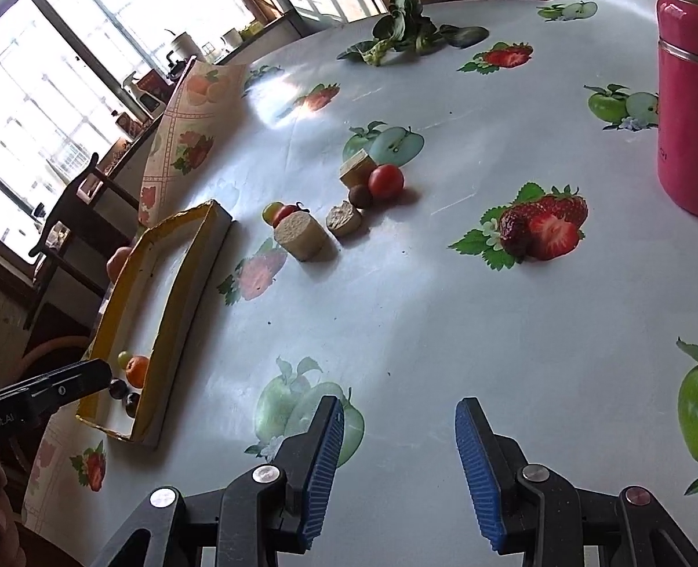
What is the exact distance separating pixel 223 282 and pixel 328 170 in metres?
0.165

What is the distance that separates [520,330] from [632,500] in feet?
0.420

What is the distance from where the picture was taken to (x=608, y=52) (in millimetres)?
254

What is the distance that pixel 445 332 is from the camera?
7.78 inches

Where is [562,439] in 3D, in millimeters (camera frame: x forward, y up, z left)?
(129, -70, -95)

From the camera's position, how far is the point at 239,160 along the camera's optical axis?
48.9cm

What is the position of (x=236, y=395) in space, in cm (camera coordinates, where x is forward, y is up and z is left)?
(26.3, -8.6, 9.1)

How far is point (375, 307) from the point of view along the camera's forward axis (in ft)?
0.787

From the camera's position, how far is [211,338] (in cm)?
32.9

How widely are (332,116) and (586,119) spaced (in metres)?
0.292

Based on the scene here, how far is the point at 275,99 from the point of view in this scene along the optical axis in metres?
0.509

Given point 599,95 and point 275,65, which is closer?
point 599,95

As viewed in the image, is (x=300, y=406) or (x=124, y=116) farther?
(x=124, y=116)

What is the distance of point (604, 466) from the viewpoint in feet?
0.362

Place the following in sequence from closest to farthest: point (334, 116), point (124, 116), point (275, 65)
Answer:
point (334, 116) < point (275, 65) < point (124, 116)

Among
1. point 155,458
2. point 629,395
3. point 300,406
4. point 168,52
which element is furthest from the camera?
point 168,52

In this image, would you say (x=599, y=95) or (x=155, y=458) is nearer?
(x=599, y=95)

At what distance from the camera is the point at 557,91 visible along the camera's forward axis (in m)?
0.265

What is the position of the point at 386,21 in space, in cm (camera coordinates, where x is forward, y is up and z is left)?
(42.7, 39.3, -4.0)

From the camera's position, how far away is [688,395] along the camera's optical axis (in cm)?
10.1

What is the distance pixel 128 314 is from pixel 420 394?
0.458m

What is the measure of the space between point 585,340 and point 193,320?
1.186ft

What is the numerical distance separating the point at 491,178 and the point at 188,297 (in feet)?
1.035
